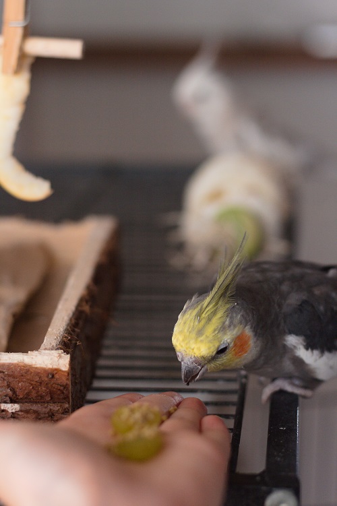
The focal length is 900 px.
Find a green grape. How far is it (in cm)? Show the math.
Location: (136, 432)
Edge pixels: (130, 459), (143, 403)
Span in the image = √((143 - 130)² + (459 - 403)²) = 57 px
True span ≈ 2.5 cm
Distance = focal length · true span / span in the image = 900 · 2.5 / 57 = 39.5 cm
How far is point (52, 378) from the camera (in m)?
0.432
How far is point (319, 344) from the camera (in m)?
0.471
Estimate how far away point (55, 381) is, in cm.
43.2
